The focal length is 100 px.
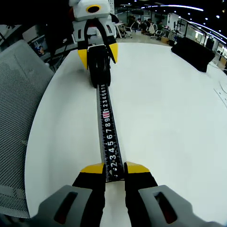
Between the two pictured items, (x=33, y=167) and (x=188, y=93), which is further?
(x=188, y=93)

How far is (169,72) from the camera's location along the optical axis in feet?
0.86

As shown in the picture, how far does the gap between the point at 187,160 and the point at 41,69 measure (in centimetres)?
44.4

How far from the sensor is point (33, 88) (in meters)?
0.22

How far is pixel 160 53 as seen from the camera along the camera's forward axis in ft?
1.22

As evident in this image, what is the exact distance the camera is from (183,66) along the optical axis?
29.9 cm

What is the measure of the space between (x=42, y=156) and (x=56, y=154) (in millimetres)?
33

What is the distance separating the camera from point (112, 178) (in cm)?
10.7

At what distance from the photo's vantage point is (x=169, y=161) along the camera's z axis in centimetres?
11.9

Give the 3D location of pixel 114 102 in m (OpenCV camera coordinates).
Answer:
(0.002, -0.021, 0.192)

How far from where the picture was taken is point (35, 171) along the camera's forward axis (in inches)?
4.41

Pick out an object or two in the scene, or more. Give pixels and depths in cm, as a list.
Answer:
- blade [108,124]: 15.5 cm

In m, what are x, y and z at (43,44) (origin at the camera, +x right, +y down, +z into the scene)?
(-0.809, -0.817, 0.750)

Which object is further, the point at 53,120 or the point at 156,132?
the point at 53,120

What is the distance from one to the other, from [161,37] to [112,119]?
4.87 meters

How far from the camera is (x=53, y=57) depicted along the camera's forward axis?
32.65 inches

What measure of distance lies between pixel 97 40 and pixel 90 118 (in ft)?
3.29
